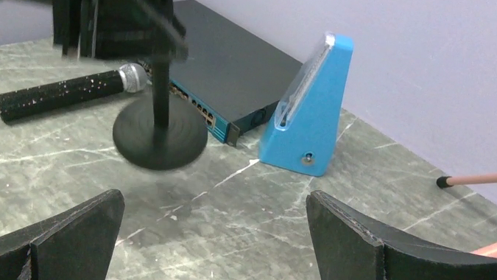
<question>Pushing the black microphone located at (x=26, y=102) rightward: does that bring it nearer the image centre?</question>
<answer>Yes</answer>
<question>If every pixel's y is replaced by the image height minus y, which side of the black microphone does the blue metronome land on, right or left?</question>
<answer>Right</answer>
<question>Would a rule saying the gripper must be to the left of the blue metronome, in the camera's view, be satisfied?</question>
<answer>Yes</answer>
